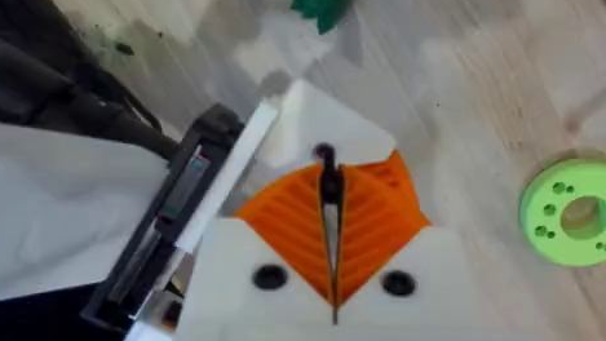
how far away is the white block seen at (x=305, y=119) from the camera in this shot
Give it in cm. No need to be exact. Maybe 20 cm.
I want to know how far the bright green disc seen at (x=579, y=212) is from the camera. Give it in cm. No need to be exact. Roughly 38 cm.
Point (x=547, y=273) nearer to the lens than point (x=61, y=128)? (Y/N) N
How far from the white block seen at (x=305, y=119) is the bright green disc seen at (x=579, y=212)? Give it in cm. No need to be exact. About 30 cm apart.
